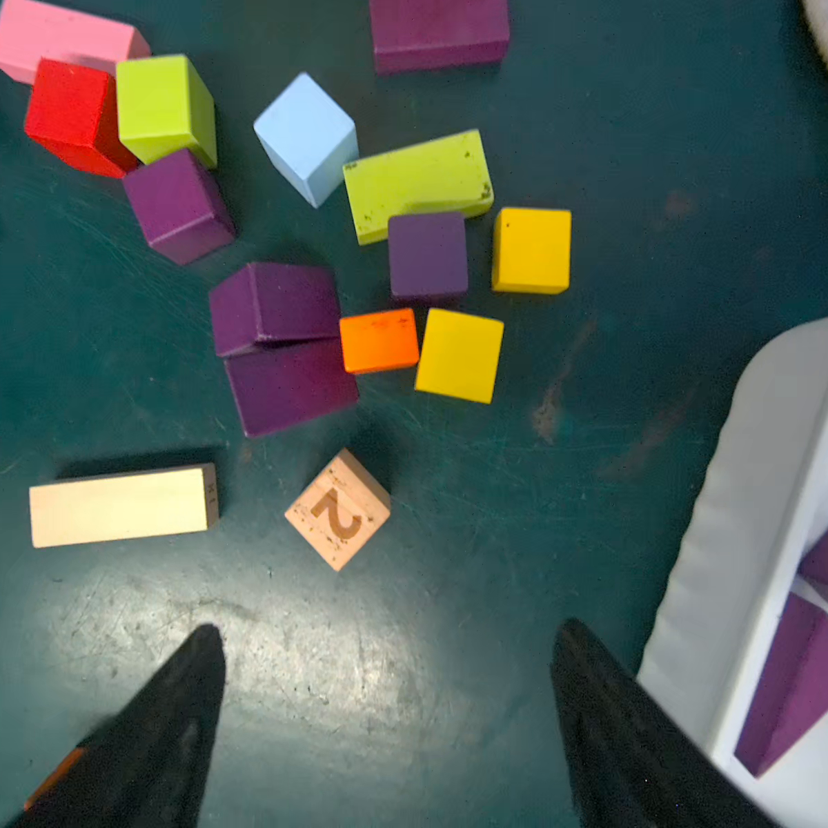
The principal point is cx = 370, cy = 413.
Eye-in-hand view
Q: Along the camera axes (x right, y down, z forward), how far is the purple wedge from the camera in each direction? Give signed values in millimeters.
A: 155, 99, 170
